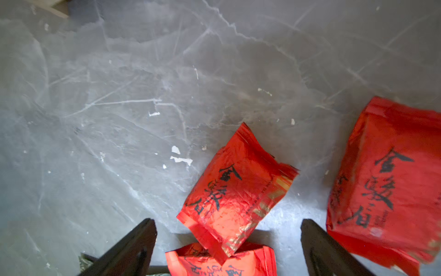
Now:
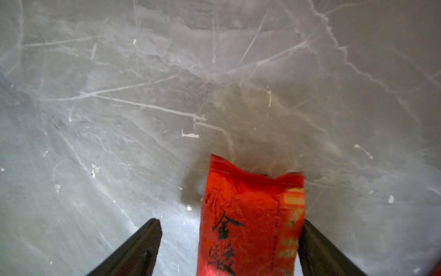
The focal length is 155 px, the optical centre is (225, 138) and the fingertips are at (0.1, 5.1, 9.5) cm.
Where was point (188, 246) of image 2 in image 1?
[169, 195]
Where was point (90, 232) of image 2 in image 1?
[107, 202]
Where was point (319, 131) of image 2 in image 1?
[232, 86]
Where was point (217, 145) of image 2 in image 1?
[172, 116]
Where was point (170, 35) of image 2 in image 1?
[129, 51]
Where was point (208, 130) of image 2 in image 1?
[164, 107]
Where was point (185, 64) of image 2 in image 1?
[141, 67]
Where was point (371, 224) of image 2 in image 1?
[284, 144]
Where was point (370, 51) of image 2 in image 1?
[250, 21]
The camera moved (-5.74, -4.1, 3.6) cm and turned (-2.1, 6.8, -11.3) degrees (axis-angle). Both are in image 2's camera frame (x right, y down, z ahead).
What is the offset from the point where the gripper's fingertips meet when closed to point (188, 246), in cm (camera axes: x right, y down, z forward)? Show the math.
Same point in image 1: (169, 195)
Lens distortion: small
Without the rotation = (169, 195) rotated by (2.1, -6.8, 11.3) degrees = (138, 177)
Shift in y = 177 - 246 = -69 px
Pixels from centre = 177 - 138 = 39 px
Depth = (focal length × move down - pixels from centre × move ahead) / shift = (155 × (-4.1) - 39 × 3.6) / (-69) = (-635.5 - 140.4) / (-69) = -775.9 / (-69) = 11.2 cm
Right of the camera ≈ -2.7 cm
Down from the camera ≈ 7.2 cm
Offset = (right, down, depth) - fingertips = (-2.7, 7.2, 11.2) - (0.1, 5.1, 9.5) = (-2.8, 2.1, 1.7) cm
Between the fingers? no
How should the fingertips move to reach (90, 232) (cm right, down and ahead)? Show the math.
Same point in image 1: (107, 202)
Lens distortion: small
Without the rotation = (107, 202) rotated by (2.1, -6.8, 11.3) degrees = (65, 174)
Shift in y = 174 - 232 = -58 px
Pixels from centre = 174 - 138 = 36 px
Depth = (focal length × move down - pixels from centre × move ahead) / shift = (155 × (-4.1) - 36 × 3.6) / (-58) = (-635.5 - 129.6) / (-58) = -765.1 / (-58) = 13.2 cm
Right of the camera ≈ -11.5 cm
Down from the camera ≈ 7.4 cm
Offset = (right, down, depth) - fingertips = (-11.5, 7.4, 13.2) - (0.1, 5.1, 9.5) = (-11.6, 2.3, 3.7) cm
Between the fingers? no
